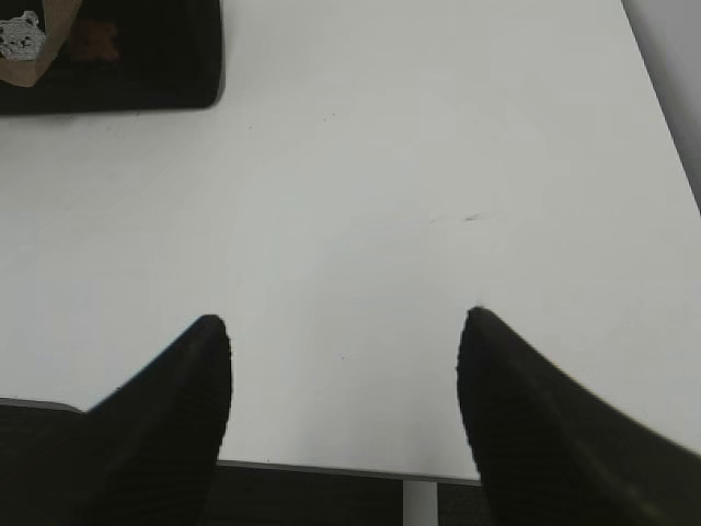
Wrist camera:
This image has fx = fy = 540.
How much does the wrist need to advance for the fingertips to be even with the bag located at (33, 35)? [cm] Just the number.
32.0
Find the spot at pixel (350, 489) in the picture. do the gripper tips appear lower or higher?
higher
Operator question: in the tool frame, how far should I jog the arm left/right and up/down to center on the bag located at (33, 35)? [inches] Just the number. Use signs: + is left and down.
8.6, -1.9
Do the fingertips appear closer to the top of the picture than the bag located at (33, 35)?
no
